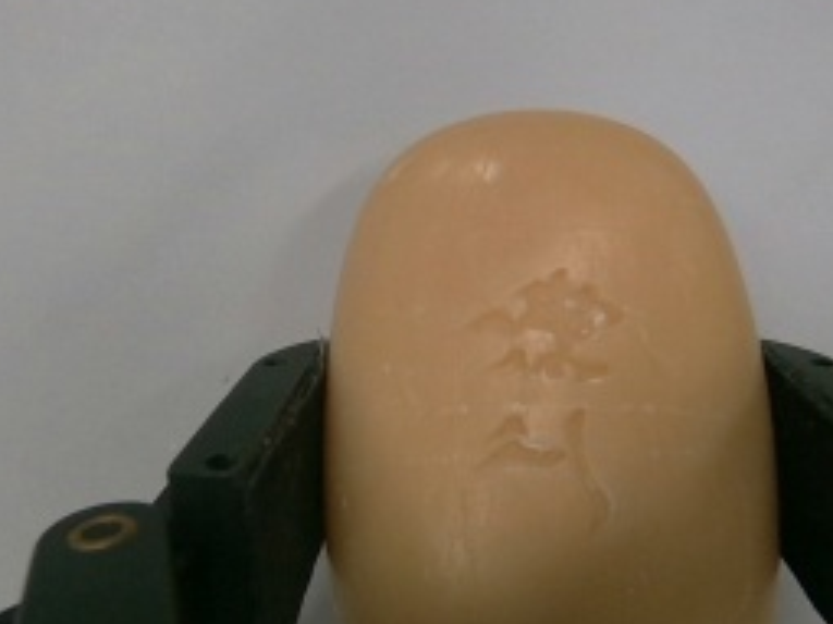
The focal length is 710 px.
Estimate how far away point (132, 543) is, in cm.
6.2
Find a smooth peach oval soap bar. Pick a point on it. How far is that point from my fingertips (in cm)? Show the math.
Where the fingertips would meet: at (524, 397), depth ≈ 11.4 cm
Smooth peach oval soap bar: at (553, 488), depth ≈ 7.3 cm
Ahead = object depth - fingertip depth = 7.3 - 11.4 = -4.1 cm
Right of the fingertips ≈ 0.0 cm
Down from the fingertips ≈ 0.7 cm
Straight-line distance = √(ahead² + right² + down²) = √((-4.1)² + 0.0² + 0.7²) = 4.2 cm
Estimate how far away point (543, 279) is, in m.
0.08
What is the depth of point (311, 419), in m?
0.08
